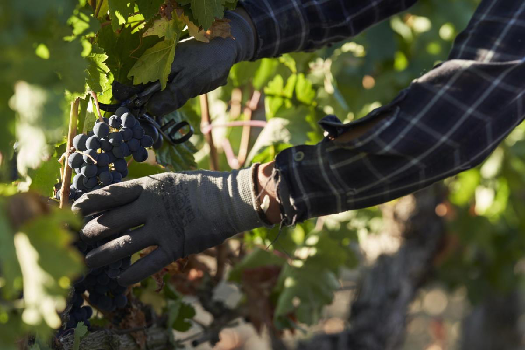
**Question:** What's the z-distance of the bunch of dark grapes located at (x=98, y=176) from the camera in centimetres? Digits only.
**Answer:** 97.3

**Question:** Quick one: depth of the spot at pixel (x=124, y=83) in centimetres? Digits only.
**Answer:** 104.7

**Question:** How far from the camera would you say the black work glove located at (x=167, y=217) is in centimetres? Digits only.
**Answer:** 103.1

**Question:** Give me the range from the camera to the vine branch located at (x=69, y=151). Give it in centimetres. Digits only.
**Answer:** 98.0

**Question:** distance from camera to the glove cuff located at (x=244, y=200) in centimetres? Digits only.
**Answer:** 107.4

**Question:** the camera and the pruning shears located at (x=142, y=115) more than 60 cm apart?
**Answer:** yes

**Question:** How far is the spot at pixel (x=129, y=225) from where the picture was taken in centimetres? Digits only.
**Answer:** 100.4

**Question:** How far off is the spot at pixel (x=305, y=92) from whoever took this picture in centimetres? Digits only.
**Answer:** 142.5

